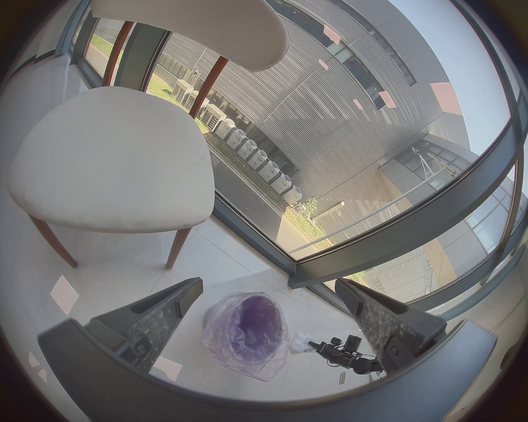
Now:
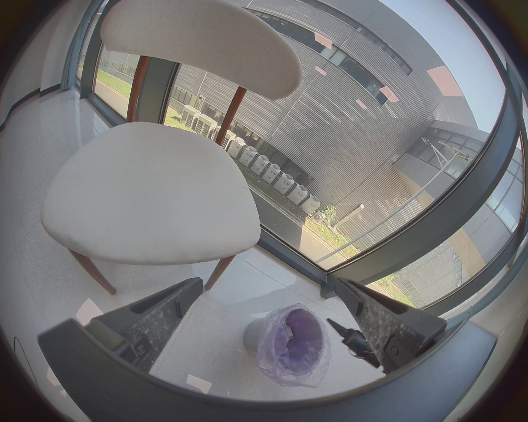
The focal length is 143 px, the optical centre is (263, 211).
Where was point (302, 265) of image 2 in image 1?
[275, 255]
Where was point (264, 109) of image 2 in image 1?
[258, 92]
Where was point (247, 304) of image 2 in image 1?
[213, 286]
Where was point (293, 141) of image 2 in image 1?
[282, 128]
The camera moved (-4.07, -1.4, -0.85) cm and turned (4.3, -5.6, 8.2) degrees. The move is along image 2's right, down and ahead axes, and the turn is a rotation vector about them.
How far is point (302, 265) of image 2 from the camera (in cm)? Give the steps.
In image 1: (275, 255)
Lens distortion: small
Corrected for the turn = (275, 255) rotated by (-4.3, 5.6, -8.2) degrees = (297, 265)
Disparity in x = 297 - 302 = -5 px, too small to triangulate
Estimated depth ≈ 81.6 cm
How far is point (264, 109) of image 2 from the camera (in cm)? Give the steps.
In image 1: (258, 92)
Lens distortion: too large to triangulate
Estimated depth ≈ 51.4 cm
